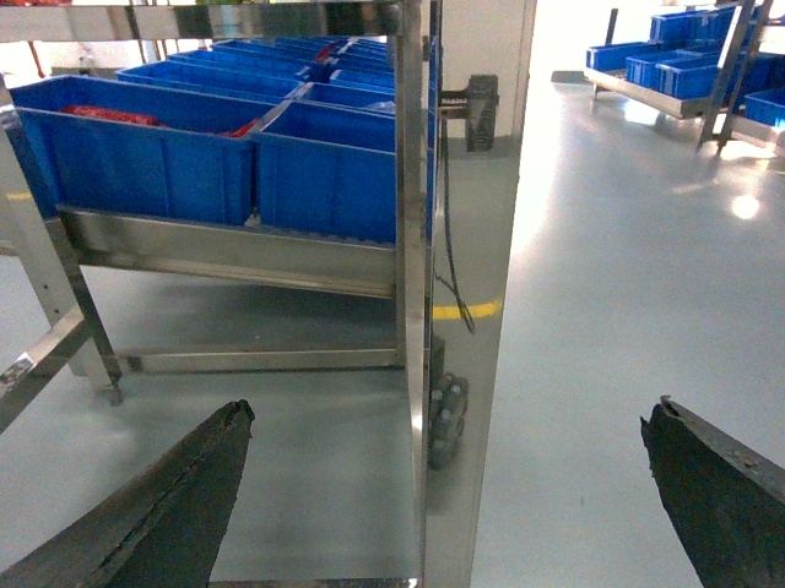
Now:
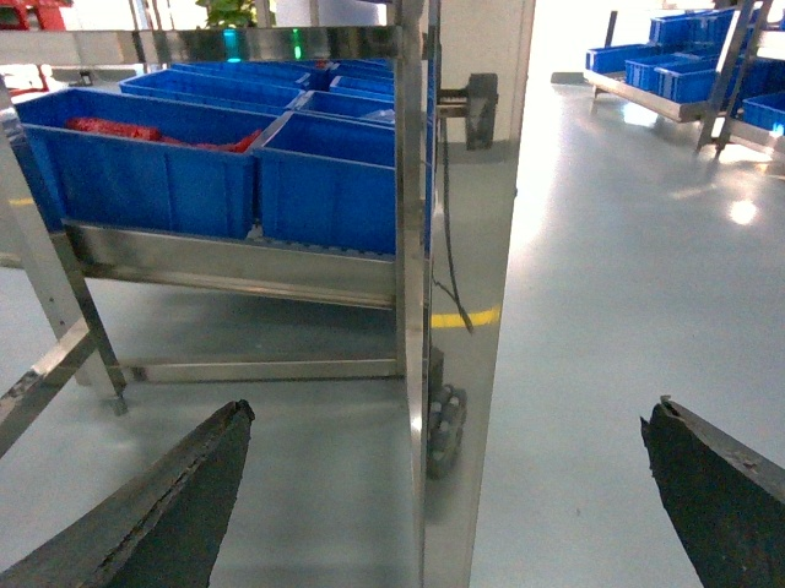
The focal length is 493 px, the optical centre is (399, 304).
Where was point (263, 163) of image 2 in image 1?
[261, 148]
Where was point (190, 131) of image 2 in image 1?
[188, 119]
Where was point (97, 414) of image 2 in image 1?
[92, 404]
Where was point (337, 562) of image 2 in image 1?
[336, 554]
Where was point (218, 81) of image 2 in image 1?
[217, 72]
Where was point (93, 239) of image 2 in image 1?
[88, 225]
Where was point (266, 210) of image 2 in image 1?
[264, 196]
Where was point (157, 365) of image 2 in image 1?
[154, 355]
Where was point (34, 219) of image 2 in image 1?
[28, 203]
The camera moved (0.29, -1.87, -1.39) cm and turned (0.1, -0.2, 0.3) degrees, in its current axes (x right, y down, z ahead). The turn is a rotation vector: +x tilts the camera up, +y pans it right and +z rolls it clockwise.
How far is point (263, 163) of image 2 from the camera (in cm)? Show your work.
Match in image 1: (261, 148)
Lens distortion: small
Without the rotation = (261, 148) rotated by (-0.1, 0.2, -0.3) degrees = (262, 150)
Parallax in y = 150 − 163 = -13 px
Pixels from centre = 150 − 304 = -154 px
Depth = (focal length × move down − pixels from centre × move ahead) ÷ parallax = (493 × (-1.87) − (-154) × (-1.39)) ÷ (-13) = (-921.91 − 214.06) ÷ (-13) = -1135.97 ÷ (-13) = 87.4 cm
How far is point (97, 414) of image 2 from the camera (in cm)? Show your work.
Match in image 1: (92, 404)
Lens distortion: small
Without the rotation = (92, 404) rotated by (-0.1, 0.2, -0.3) degrees = (95, 406)
Parallax in y = 406 − 414 = -8 px, too small to triangulate
Estimated depth ≈ 95.5 cm
